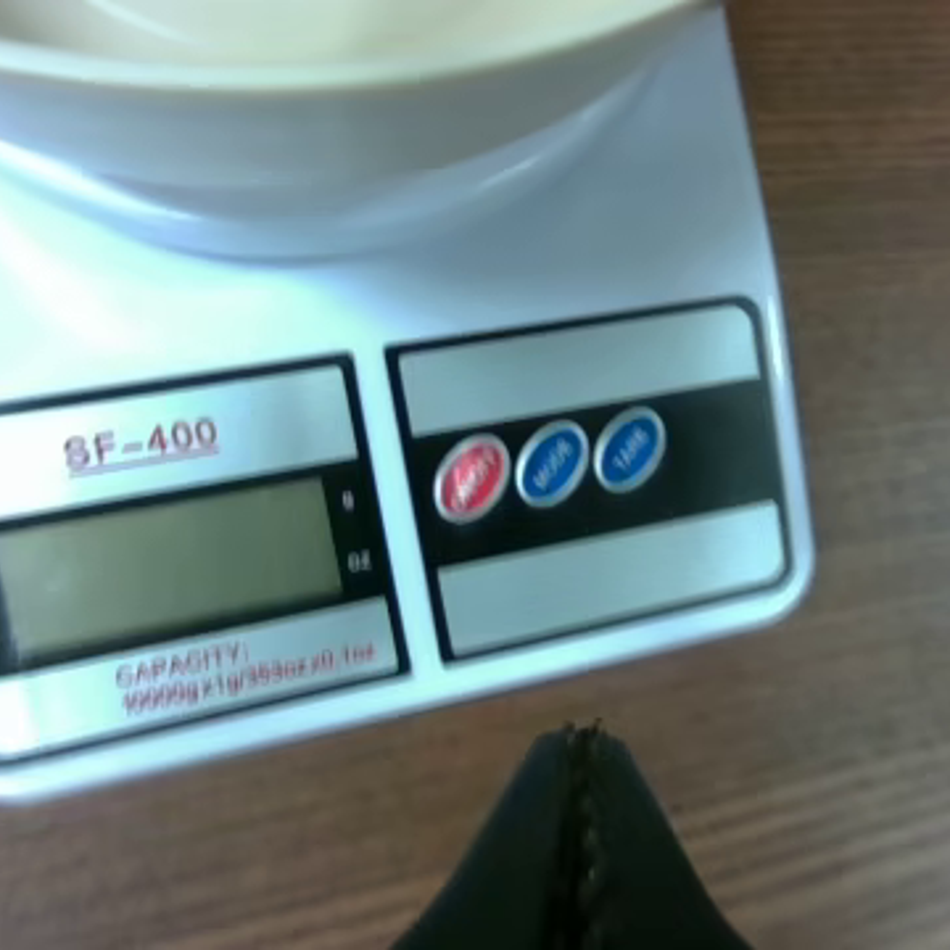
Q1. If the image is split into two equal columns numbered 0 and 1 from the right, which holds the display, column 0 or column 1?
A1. column 1

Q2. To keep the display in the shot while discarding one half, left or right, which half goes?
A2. right

